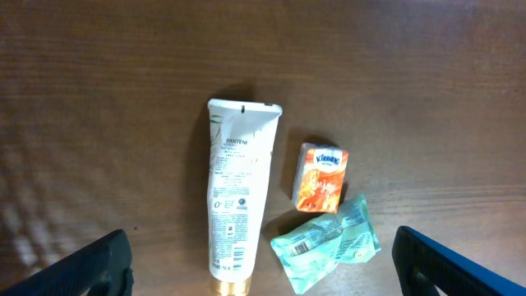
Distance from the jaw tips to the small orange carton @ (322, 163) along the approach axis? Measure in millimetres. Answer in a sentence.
The fingertips would come level with the small orange carton @ (322, 163) after a forward move of 186 millimetres.
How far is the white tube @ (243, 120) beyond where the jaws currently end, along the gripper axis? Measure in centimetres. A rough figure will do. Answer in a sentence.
Moving straight along its axis, the tool tip reaches the level of the white tube @ (243, 120) after 18 centimetres.
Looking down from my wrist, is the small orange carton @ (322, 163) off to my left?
no
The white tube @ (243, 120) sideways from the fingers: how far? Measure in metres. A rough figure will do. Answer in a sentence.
The left-right offset of the white tube @ (243, 120) with respect to the end effector is 0.02 metres left.
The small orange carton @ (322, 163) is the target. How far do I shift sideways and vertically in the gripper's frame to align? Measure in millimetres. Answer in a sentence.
The alignment correction needed for the small orange carton @ (322, 163) in gripper coordinates is 65 millimetres right and 71 millimetres down.
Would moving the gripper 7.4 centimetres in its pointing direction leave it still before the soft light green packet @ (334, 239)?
yes
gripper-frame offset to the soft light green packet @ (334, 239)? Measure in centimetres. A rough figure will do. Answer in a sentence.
Using the gripper's own axes, the move from the fingertips to the soft light green packet @ (334, 239) is 8 centimetres right, 16 centimetres down and 16 centimetres forward.
